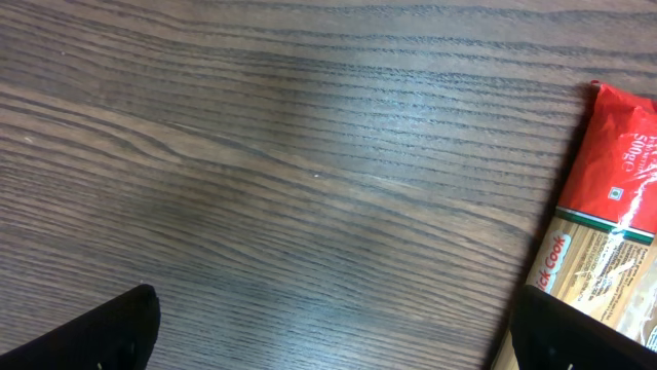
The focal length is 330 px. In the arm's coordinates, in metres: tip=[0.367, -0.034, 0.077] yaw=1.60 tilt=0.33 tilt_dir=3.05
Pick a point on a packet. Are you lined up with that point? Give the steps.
Packet: pixel (593, 268)
Where the gripper would land: (321, 229)
Offset right in the image: about 0.129 m
Offset up in the image: about -0.012 m
Image right, in the arm's axes = (cos(yaw), sin(yaw)) = (cos(1.60), sin(1.60)) = (-0.029, 1.000)
Image up, in the arm's axes = (-sin(yaw), cos(yaw)) = (-1.000, -0.029)
Move = offset right * image right + offset up * image up = 0.129 * (-0.029, 1.000) + (-0.012) * (-1.000, -0.029) = (0.008, 0.129) m
Target = tip + move = (0.367, -0.034) + (0.008, 0.129) = (0.375, 0.095) m
Length of the move = sqrt(0.008^2 + 0.129^2) = 0.129 m
Lined up (within 0.02 m)? 0.129 >= 0.02, so no
